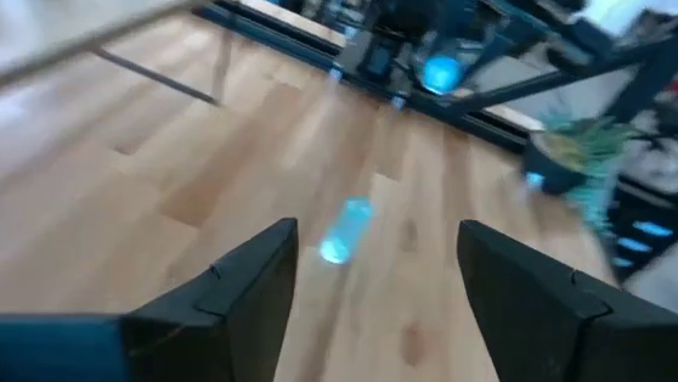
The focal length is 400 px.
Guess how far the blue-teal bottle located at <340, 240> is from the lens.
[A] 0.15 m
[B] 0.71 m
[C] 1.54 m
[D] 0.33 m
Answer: D
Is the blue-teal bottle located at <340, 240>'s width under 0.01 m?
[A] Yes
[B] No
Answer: B
